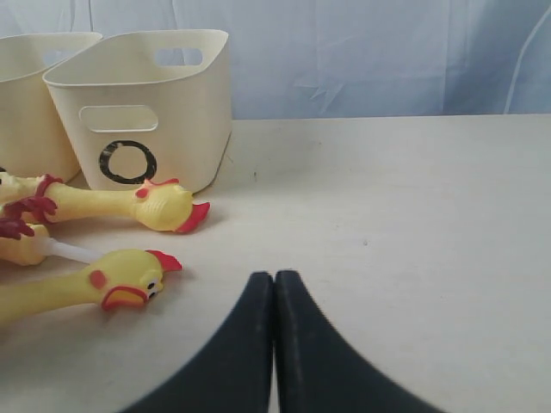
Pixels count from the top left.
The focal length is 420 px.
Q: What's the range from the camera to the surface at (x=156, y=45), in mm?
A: It's roughly 641 millimetres from the lens.
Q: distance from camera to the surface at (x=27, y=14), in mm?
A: Looks like 801 millimetres.
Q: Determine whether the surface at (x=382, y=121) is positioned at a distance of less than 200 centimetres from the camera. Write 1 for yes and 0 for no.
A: 1
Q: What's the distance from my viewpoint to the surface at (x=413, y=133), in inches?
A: 24.5 inches.
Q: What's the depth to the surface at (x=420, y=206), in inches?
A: The surface at (x=420, y=206) sits about 18.2 inches away.
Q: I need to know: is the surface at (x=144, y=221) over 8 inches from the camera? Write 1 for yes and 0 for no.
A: 1
